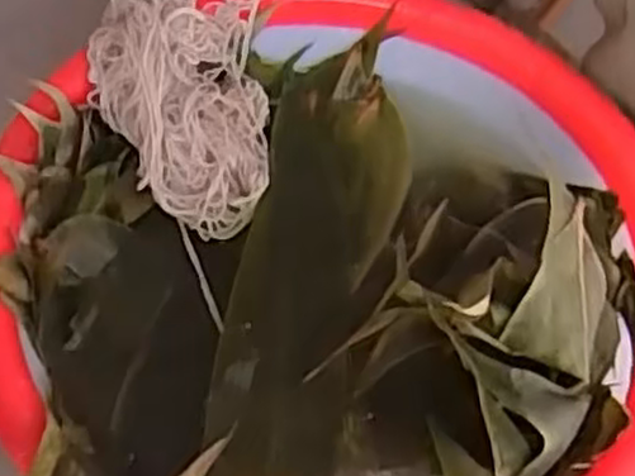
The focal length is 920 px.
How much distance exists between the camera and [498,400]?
0.423 metres

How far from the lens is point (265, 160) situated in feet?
1.739

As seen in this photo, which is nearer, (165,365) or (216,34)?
(165,365)

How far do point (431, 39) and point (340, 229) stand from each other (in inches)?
5.31

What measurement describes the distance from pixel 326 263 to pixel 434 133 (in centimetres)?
13.4

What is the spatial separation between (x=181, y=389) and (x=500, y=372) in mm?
159

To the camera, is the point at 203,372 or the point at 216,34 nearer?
the point at 203,372

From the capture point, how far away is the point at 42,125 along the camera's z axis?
1.518 feet

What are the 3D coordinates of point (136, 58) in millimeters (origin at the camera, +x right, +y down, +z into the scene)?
(-102, -101, 503)

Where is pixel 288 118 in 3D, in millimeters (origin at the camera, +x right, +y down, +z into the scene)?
(-18, -74, 562)

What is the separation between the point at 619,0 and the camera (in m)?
0.494

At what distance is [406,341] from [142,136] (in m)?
0.180

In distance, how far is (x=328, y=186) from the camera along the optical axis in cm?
53.8

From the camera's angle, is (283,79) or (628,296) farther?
(283,79)

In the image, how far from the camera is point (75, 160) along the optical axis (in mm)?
515

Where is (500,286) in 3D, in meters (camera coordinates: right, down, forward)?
(0.079, 0.021, 0.421)

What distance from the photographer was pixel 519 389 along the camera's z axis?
43.3 centimetres

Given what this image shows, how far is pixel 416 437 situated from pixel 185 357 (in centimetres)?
12.4

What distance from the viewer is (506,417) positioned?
42.2cm

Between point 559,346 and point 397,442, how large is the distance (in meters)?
0.099

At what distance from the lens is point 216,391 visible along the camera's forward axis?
1.539 feet
